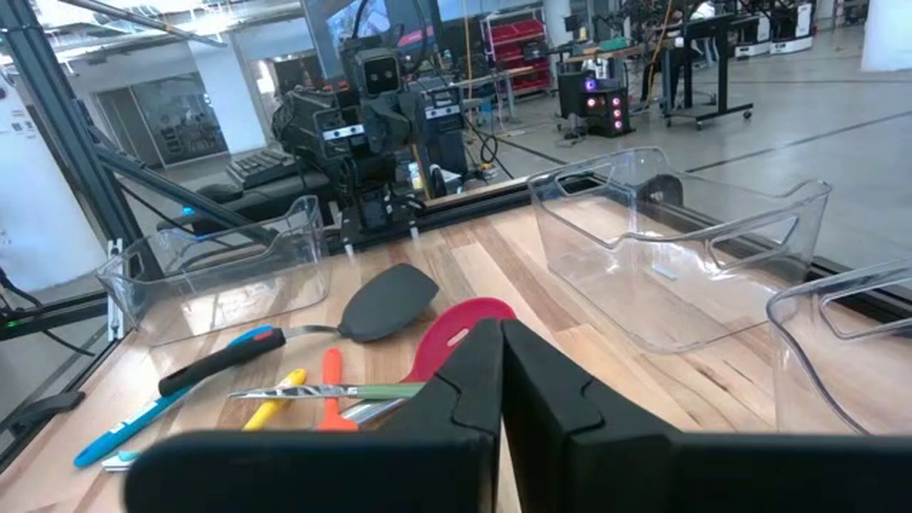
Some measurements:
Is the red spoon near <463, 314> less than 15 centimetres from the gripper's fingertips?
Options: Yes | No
No
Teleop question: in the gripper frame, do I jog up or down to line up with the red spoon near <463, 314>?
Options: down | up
down
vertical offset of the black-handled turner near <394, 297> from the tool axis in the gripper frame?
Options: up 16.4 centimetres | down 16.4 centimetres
down 16.4 centimetres
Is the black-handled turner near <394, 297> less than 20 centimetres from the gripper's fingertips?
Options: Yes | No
No
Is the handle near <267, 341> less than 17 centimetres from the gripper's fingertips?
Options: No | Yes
No
